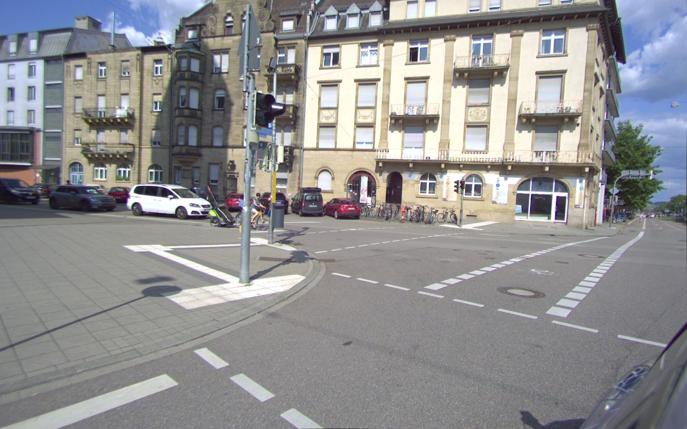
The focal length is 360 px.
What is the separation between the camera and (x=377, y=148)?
30050mm

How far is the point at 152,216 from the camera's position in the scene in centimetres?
1954

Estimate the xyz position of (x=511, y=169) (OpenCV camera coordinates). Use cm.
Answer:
(1335, -300, 2745)

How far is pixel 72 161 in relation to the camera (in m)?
41.3

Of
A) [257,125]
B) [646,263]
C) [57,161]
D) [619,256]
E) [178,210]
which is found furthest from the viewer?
[57,161]

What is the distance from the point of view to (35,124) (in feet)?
141

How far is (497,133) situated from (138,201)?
84.1ft

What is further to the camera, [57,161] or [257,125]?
[57,161]

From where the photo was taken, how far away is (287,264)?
26.7ft

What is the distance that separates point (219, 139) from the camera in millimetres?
35760

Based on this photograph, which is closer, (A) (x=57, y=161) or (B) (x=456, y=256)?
(B) (x=456, y=256)

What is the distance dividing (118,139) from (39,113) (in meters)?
13.1

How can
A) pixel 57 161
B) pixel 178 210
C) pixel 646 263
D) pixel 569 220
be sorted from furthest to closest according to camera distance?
pixel 57 161 > pixel 569 220 > pixel 178 210 > pixel 646 263

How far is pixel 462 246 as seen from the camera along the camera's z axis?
1262cm

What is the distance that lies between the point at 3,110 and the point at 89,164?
16.3 metres

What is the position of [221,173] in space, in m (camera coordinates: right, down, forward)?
(-11.76, -3.55, 35.46)

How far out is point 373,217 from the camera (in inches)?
1052

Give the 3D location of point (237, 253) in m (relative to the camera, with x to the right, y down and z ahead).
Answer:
(-2.61, 1.07, 9.13)

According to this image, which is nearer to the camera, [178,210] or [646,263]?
[646,263]

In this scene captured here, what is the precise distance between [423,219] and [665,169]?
139 ft

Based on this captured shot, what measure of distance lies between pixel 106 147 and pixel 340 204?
30.0 m

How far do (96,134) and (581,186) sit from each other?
156 feet

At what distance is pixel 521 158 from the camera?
89.9ft
